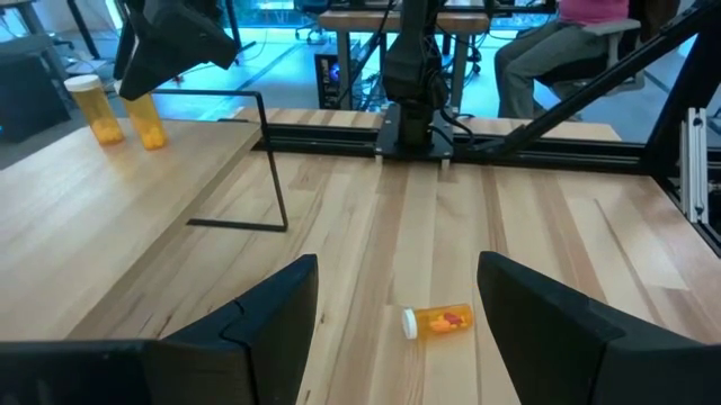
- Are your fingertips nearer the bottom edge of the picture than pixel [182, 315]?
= no
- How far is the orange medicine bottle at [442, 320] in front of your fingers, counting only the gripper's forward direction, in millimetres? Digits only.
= 190
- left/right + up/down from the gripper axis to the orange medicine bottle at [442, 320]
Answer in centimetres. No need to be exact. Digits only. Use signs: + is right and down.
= [6, 16]
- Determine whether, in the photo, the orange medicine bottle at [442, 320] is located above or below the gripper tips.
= below
